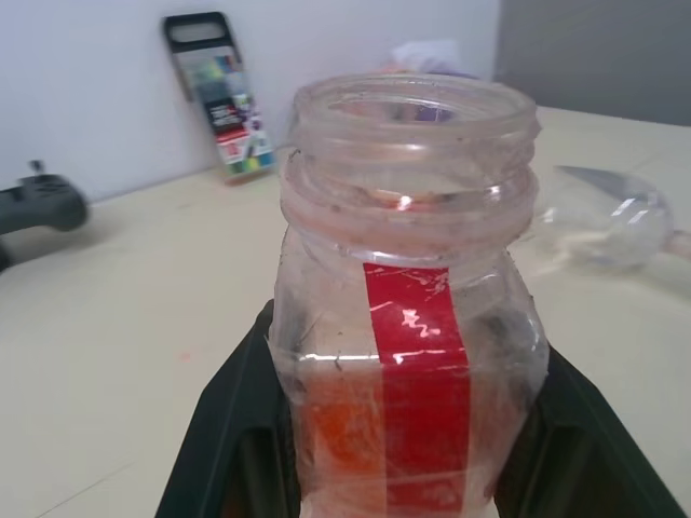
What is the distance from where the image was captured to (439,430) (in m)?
0.060

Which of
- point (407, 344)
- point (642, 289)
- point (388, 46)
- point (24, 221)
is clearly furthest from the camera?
point (388, 46)

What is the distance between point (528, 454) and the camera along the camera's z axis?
6.3cm

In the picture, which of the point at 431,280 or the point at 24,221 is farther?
the point at 24,221

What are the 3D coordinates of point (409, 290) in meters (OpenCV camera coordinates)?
(0.010, 0.004, 0.063)

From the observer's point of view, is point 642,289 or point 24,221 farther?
point 24,221

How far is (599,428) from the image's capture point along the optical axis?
6.0cm

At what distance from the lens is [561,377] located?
0.067 meters

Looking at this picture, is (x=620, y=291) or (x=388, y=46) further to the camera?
(x=388, y=46)

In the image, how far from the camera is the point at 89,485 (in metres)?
0.203

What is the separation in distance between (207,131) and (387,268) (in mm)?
515

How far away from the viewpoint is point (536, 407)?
0.063 meters

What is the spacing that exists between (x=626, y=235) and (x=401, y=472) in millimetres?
321

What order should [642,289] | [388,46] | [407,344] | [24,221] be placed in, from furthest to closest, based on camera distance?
[388,46] > [24,221] > [642,289] > [407,344]

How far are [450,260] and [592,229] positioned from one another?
1.012 ft

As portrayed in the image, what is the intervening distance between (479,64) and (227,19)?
1.749 ft

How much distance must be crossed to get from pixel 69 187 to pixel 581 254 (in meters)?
0.466

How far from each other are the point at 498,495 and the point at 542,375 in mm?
22

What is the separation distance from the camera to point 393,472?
6.3 cm

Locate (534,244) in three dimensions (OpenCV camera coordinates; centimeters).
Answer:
(16.1, -1.5, 35.6)

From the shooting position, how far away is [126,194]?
0.537m

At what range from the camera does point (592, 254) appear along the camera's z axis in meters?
0.327

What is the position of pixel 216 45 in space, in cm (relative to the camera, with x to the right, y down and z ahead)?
(-15.9, -27.2, 52.8)
